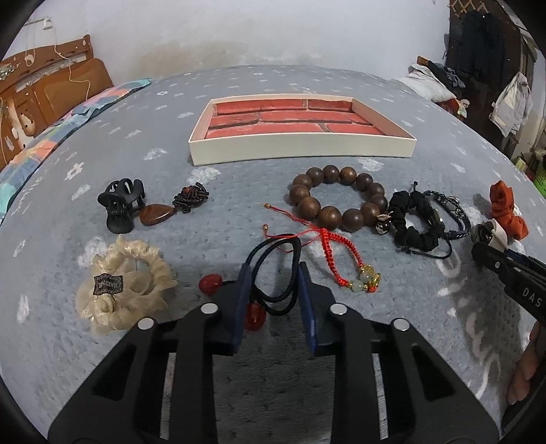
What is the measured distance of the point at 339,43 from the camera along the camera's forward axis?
1.10 metres

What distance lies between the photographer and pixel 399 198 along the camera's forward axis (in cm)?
16.7

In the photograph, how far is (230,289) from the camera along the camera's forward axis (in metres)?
0.09

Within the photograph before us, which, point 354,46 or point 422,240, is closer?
point 422,240

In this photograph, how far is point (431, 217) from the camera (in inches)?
6.21

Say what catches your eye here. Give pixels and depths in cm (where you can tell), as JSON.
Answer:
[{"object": "red cord bracelet", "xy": [338, 256]}, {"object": "wooden bead bracelet", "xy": [336, 202]}, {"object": "cream scrunchie", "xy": [123, 283], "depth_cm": 11.6}, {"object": "cream tray", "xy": [300, 150], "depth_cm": 25.4}, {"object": "brown pendant", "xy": [171, 210], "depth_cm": 18.5}]

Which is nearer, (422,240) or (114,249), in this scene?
(114,249)

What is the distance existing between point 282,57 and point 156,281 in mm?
1599

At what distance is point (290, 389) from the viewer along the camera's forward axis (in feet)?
0.28

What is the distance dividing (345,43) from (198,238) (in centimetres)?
172.3

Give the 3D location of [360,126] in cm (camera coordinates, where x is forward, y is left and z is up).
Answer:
(35.7, -16.9, 17.6)

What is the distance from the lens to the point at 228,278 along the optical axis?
138 millimetres

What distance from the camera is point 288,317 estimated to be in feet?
0.38

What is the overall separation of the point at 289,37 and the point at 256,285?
1605 millimetres

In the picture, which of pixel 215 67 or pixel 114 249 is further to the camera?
pixel 215 67

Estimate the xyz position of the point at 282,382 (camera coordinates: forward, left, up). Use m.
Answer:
(0.088, -0.005, -0.088)

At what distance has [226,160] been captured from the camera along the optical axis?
24.9 centimetres

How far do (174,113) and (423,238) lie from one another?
545 millimetres
